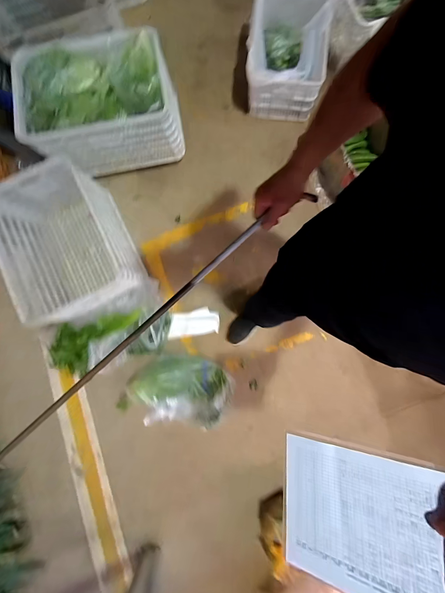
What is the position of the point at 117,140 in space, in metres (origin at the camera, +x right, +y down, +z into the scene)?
(-0.431, -0.661, 1.073)

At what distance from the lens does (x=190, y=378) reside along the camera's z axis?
1271 millimetres

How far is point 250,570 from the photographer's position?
1.363 meters

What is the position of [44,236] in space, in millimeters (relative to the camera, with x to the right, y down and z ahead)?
(-869, -317, 1382)

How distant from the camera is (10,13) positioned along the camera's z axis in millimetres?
1169

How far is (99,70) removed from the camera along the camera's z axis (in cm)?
106.1

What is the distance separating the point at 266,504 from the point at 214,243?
3.747 ft

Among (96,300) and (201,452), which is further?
(201,452)

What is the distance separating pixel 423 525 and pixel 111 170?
1.496 m

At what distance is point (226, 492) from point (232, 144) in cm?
167.4

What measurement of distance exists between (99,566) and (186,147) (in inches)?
73.07

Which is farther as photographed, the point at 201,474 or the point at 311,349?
the point at 201,474

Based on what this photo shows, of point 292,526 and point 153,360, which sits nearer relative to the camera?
point 292,526

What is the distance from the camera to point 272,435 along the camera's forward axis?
1325mm

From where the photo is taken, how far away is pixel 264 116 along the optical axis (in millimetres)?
1267

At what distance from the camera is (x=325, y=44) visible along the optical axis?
101.5 centimetres

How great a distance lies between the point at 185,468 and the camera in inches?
58.17

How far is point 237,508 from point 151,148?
166.9 centimetres

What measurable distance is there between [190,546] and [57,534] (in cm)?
57.0

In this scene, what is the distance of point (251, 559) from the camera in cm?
136.6

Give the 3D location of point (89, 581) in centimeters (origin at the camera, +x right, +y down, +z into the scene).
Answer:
(-56.9, 120.6, 148.9)
